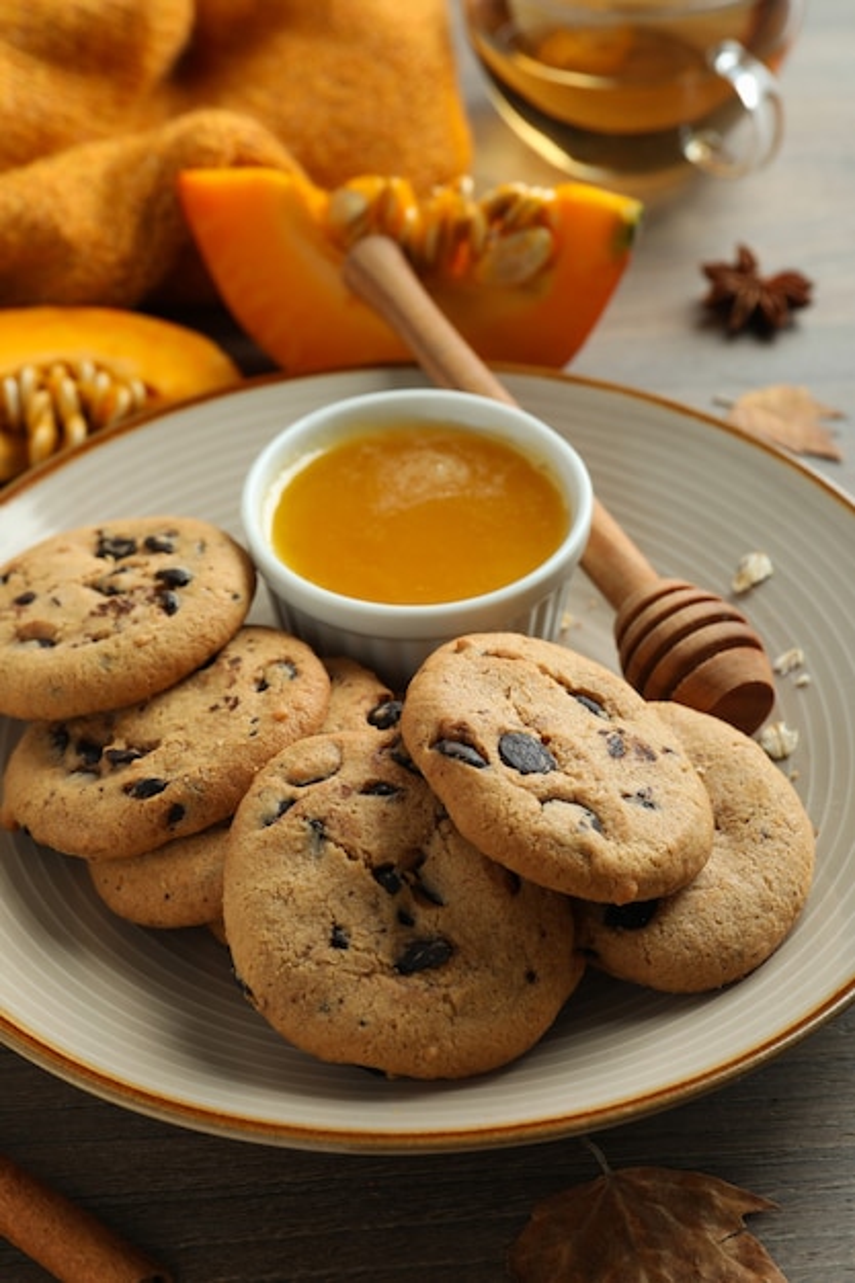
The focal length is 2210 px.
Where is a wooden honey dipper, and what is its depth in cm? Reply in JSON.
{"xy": [644, 601], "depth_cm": 45.0}
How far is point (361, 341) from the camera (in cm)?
53.9
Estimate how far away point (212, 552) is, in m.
0.443
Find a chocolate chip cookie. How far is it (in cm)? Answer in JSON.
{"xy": [384, 921], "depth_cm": 38.4}
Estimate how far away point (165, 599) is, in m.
0.428
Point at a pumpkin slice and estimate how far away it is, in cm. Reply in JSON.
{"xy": [450, 242], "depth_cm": 53.0}
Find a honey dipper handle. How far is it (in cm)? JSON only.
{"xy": [472, 376], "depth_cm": 49.8}
